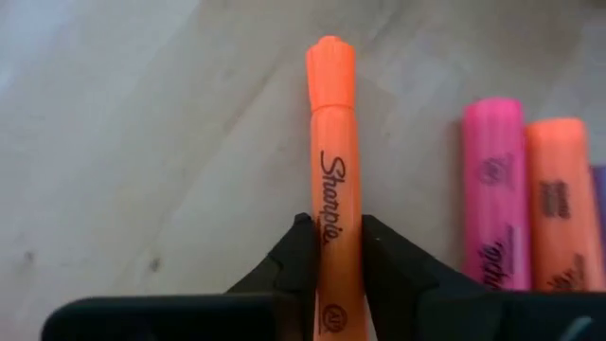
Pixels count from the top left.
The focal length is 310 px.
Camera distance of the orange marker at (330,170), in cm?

The orange marker at (330,170) sits about 9.3cm away.

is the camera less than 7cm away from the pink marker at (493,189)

no

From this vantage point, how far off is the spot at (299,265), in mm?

70mm from the camera.

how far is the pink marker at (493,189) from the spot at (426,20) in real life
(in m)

It comes to 0.065m.

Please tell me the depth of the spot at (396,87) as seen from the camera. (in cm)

Roughly 10.8cm from the viewpoint.

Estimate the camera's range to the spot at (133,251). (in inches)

About 4.2in.

